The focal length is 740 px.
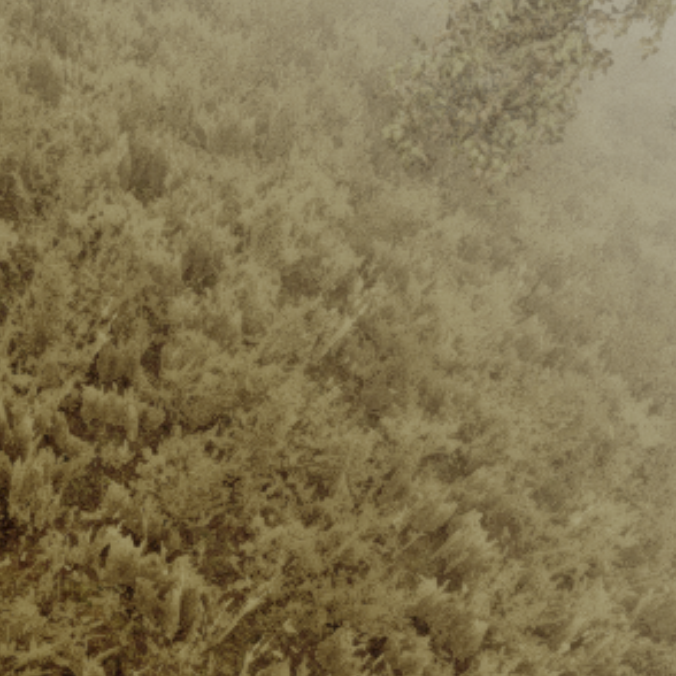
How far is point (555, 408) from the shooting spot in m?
5.37

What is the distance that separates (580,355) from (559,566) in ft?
7.83

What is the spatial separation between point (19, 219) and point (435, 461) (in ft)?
10.1

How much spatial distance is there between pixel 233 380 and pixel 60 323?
3.42 ft

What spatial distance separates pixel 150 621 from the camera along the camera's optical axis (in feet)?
10.6

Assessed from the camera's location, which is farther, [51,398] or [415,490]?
[415,490]

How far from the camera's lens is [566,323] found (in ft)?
20.9

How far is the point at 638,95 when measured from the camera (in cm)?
1157

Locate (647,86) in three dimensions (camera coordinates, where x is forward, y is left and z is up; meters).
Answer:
(11.56, -4.38, 3.44)

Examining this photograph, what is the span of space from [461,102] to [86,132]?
3.19 m

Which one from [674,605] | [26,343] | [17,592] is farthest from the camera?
[674,605]

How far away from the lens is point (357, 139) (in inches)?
273

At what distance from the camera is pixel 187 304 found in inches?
180

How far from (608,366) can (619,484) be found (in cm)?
188

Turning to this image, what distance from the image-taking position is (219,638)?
3265 millimetres

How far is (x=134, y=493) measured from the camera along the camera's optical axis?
3759mm

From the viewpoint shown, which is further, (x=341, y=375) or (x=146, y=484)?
(x=341, y=375)

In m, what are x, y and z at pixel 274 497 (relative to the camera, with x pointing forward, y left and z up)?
(3.82, 0.34, -0.86)

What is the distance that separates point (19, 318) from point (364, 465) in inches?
81.7

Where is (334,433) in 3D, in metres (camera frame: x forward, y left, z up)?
(4.49, 0.03, -0.61)

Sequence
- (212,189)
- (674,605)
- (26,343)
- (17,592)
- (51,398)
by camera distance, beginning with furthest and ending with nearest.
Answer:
(212,189)
(674,605)
(26,343)
(51,398)
(17,592)

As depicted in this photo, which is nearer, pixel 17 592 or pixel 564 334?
pixel 17 592

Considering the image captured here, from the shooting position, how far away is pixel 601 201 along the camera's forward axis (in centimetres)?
805
